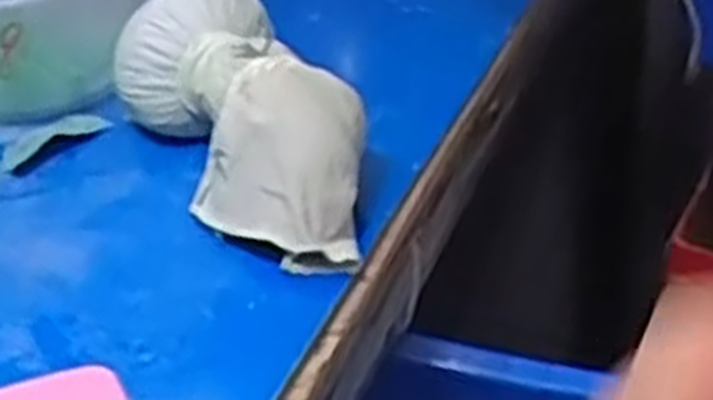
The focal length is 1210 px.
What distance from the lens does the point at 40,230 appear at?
1.369ft

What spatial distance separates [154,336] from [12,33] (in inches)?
5.71

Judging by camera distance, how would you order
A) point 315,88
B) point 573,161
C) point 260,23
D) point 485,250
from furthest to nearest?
1. point 485,250
2. point 573,161
3. point 260,23
4. point 315,88

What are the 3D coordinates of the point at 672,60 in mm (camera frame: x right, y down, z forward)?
(177, -79, 698)

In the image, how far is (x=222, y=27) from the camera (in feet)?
1.437

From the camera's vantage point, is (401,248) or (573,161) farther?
(573,161)

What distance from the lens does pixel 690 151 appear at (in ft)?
2.608

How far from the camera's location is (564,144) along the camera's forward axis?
82.9 centimetres

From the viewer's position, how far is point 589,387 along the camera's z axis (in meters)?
0.435

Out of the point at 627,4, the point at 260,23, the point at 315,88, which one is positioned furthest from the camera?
the point at 627,4

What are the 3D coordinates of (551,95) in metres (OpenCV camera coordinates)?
(0.123, -0.067, 0.781)

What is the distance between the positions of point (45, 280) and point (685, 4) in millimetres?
386

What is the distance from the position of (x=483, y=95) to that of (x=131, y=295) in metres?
0.179

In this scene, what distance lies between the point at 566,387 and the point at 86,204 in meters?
0.180

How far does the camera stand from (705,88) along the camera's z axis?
28.46 inches

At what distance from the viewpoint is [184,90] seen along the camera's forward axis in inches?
17.27

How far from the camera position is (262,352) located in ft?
1.169

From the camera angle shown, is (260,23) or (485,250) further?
(485,250)

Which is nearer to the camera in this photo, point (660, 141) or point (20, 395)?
point (20, 395)

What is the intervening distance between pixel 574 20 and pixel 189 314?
38.9 cm

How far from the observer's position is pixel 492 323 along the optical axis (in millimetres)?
1027

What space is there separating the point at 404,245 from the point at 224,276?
0.073 meters

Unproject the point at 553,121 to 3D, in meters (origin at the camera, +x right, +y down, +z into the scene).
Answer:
(0.129, -0.052, 0.809)
